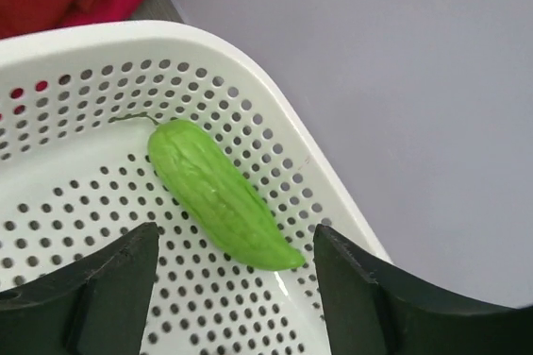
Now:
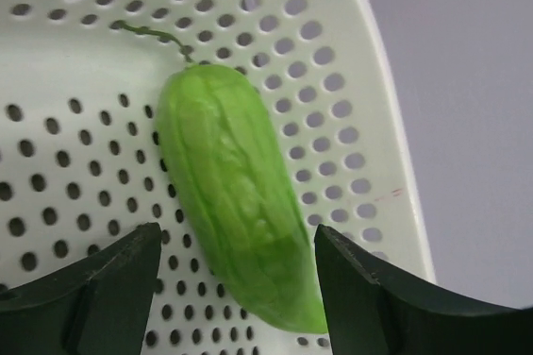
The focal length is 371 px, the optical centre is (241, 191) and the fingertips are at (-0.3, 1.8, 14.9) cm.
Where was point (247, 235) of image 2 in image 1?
[216, 214]
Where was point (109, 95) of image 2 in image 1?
[122, 158]
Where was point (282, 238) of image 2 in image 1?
[239, 210]
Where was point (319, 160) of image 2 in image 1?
[260, 155]
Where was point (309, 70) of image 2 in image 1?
[230, 103]
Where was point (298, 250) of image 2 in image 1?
[254, 215]
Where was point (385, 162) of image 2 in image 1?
[292, 144]
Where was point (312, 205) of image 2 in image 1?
[268, 184]
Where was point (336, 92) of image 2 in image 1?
[249, 111]
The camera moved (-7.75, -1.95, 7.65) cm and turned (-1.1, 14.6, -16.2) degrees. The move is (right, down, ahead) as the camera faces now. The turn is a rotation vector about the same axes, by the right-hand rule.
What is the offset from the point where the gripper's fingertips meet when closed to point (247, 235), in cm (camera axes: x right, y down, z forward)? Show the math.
Match in image 1: (216, 214)
Lens distortion: small
Corrected for the turn = (216, 214) rotated by (1.1, -14.6, 16.2) degrees = (114, 186)
Shift in x = 114 - 247 = -133 px
Pixels from centre = 114 - 241 = -127 px
Depth = (focal length × move right - pixels from centre × move ahead) / shift = (371 × (-7.75) - (-127) × 7.65) / (-133) = (-2875.25 - (-971.55)) / (-133) = -1903.7 / (-133) = 14.3 cm
Right of the camera = (x - centre x) × depth / focal length = (247 - 241) × 14.3 / 371 = 0.2 cm
Down from the camera = (y - centre y) × depth / focal length = (235 - 191) × 14.3 / 371 = 1.7 cm
From the fingertips = (right, down, depth) - fingertips = (0.2, 1.7, 14.3) - (-0.3, 1.8, 14.9) = (0.5, -0.1, -0.6) cm
Would closing now pinch that exact spot? yes
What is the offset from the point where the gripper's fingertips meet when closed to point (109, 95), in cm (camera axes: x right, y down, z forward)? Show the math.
Match in image 1: (122, 158)
Lens distortion: small
Corrected for the turn = (122, 158) rotated by (1.1, -14.6, 16.2) degrees = (24, 96)
Shift in x = 24 - 109 = -85 px
Pixels from centre = 24 - 241 = -217 px
Depth = (focal length × move right - pixels from centre × move ahead) / shift = (371 × (-7.75) - (-217) × 7.65) / (-85) = (-2875.25 - (-1660.05)) / (-85) = -1215.2 / (-85) = 14.3 cm
Right of the camera = (x - centre x) × depth / focal length = (109 - 241) × 14.3 / 371 = -5.1 cm
Down from the camera = (y - centre y) × depth / focal length = (95 - 191) × 14.3 / 371 = -3.7 cm
From the fingertips = (right, down, depth) - fingertips = (-5.1, -3.7, 14.3) - (-0.3, 1.8, 14.9) = (-4.8, -5.5, -0.6) cm
Would closing now pinch that exact spot? no
